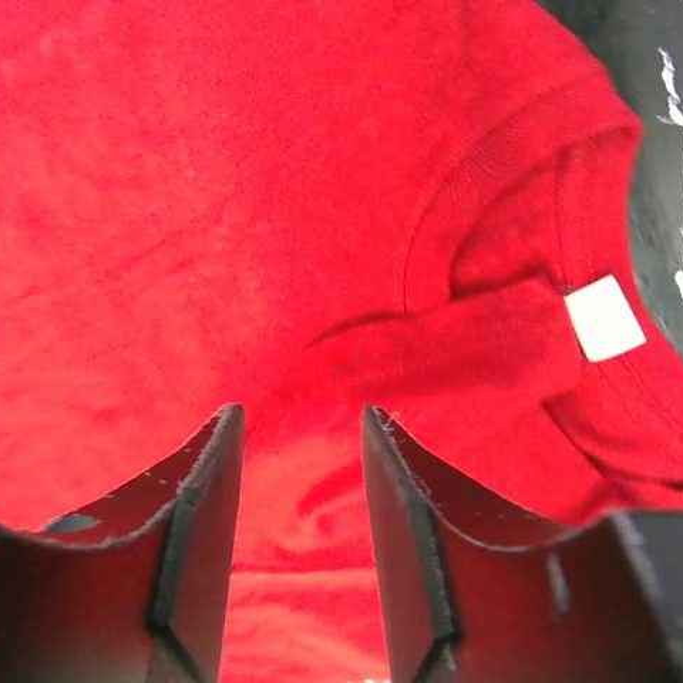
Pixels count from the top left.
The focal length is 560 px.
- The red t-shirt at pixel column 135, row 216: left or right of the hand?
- left
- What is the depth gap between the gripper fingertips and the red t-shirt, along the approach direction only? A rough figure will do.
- 13 cm
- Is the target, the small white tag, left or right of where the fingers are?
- right
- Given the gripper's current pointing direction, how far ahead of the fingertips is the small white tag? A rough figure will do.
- 6 cm
